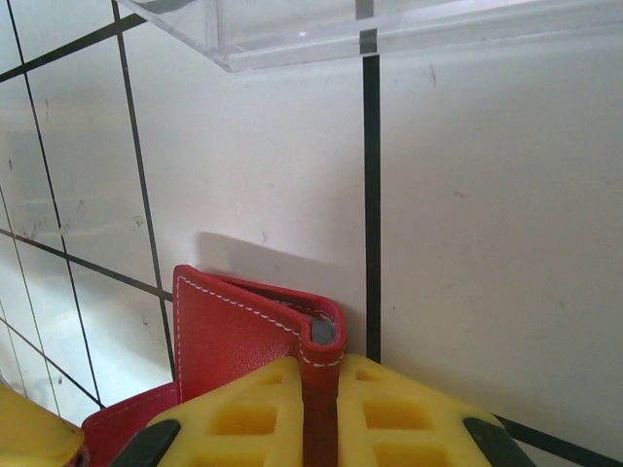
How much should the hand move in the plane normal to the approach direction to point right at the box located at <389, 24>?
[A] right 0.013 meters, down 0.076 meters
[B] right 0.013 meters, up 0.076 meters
B
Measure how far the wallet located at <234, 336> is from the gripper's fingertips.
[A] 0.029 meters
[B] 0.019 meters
A
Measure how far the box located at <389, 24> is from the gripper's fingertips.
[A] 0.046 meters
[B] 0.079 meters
B
